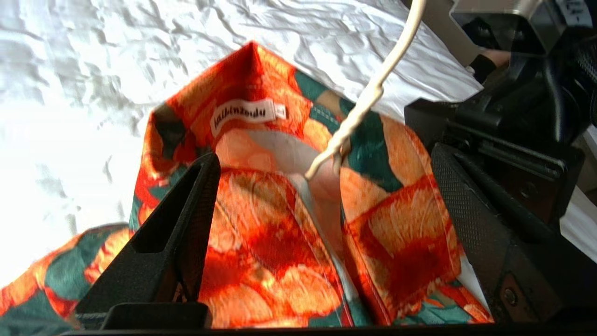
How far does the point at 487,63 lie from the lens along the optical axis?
1061mm

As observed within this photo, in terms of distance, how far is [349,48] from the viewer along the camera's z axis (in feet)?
2.179

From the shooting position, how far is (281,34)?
668 mm

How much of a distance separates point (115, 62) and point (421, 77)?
2.051 feet

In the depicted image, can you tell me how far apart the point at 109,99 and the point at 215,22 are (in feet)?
0.925

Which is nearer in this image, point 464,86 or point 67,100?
point 67,100

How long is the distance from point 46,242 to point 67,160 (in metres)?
0.134

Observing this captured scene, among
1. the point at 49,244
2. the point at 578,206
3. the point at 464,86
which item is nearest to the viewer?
the point at 49,244

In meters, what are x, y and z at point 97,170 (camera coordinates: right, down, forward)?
(-0.317, -0.001, 0.484)

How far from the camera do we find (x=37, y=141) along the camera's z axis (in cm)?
49.6

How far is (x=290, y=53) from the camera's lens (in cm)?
64.2

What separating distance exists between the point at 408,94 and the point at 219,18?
0.444m

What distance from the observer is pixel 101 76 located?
22.60 inches

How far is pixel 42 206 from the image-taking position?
0.448 meters

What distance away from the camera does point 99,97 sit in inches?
21.69

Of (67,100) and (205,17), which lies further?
(205,17)

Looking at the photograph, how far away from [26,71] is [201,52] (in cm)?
31.6

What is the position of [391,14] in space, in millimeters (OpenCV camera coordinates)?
(234, -385, 739)

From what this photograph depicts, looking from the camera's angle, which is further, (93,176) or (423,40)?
(423,40)

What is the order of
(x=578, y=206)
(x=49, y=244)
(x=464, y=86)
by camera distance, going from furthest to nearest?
(x=464, y=86) → (x=578, y=206) → (x=49, y=244)

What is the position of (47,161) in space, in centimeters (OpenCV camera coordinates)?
(-39.6, -1.5, 48.1)

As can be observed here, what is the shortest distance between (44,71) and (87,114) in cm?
14.0

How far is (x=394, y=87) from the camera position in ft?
2.037
